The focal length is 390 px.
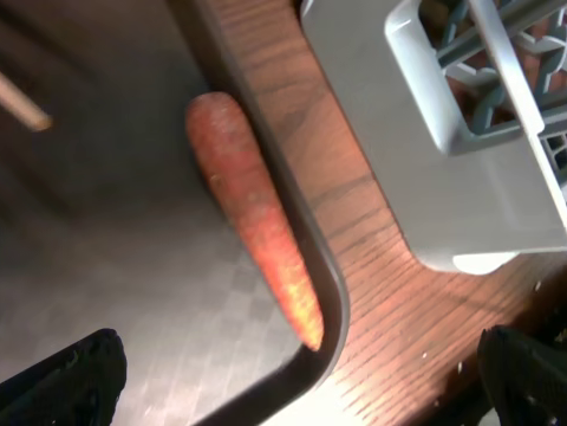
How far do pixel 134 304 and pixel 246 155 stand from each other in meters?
0.087

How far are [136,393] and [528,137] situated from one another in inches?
7.67

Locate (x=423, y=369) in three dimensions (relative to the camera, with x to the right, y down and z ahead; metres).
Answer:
(0.084, 0.094, 0.225)

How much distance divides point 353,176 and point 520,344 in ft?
0.478

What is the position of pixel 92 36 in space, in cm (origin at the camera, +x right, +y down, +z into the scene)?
(-8.8, -8.1, 17.9)

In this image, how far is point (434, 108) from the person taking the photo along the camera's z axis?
16.0 cm

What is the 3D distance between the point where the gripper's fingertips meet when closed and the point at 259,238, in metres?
0.085

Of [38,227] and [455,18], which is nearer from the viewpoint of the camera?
[38,227]

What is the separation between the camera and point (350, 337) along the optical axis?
0.213 m

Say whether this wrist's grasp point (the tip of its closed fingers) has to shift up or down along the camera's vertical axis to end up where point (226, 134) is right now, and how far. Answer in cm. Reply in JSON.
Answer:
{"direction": "up", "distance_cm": 6.8}

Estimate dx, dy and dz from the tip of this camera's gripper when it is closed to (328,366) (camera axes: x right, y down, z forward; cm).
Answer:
(2.0, 4.3, 9.6)

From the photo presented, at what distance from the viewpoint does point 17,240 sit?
0.170 meters

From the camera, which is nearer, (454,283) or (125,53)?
(125,53)

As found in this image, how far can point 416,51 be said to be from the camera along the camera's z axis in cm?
15.7

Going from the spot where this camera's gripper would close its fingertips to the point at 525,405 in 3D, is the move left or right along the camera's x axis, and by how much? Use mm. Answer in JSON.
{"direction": "right", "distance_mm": 49}

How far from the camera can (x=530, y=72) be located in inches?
9.32

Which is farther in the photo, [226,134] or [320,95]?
[320,95]

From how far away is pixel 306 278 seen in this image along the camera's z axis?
0.186m

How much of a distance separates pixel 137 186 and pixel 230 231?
0.049m

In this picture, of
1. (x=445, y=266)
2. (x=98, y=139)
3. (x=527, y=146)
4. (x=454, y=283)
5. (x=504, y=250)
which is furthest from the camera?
(x=454, y=283)

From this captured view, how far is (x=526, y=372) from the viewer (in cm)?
7.6

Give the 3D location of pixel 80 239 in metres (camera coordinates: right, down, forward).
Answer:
(-0.091, 0.012, 0.176)

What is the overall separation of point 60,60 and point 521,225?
0.683ft

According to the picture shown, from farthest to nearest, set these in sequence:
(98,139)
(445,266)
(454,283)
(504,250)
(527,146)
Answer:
(454,283), (445,266), (98,139), (504,250), (527,146)

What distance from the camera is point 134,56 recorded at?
0.184 metres

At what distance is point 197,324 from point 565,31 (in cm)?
27.7

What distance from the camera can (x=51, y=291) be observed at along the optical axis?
0.173 meters
